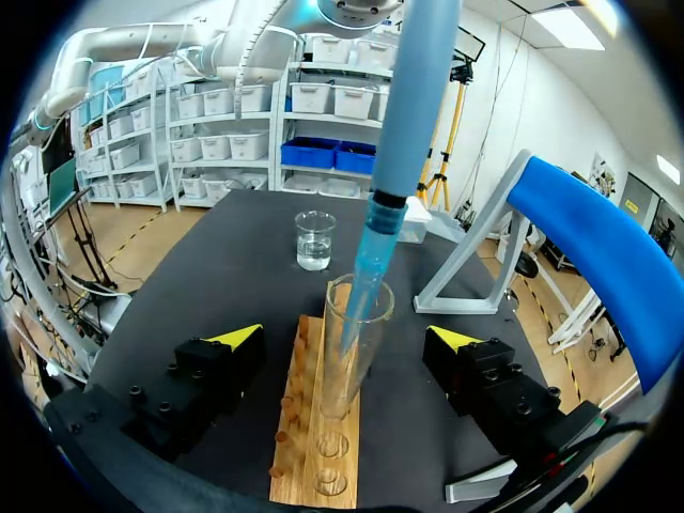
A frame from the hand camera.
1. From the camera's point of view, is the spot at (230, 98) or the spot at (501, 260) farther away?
the spot at (501, 260)
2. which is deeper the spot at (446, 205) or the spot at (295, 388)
the spot at (446, 205)
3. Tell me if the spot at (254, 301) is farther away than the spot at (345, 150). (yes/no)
no
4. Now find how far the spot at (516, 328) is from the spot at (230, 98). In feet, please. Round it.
approx. 7 feet
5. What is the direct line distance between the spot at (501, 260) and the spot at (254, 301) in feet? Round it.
approx. 8 feet
